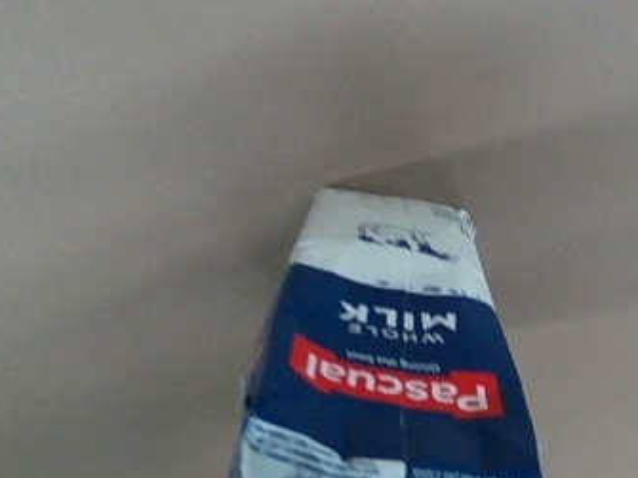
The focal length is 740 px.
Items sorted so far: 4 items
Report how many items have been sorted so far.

4 items

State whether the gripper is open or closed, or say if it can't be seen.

No gripper is visible.

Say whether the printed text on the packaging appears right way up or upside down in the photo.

The printed text appears upside down.

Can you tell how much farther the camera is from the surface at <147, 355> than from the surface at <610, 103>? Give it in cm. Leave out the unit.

8

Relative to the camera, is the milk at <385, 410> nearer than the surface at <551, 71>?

yep

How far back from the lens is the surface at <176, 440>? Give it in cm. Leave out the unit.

42

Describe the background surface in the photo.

A plain, greyish-beige surface.

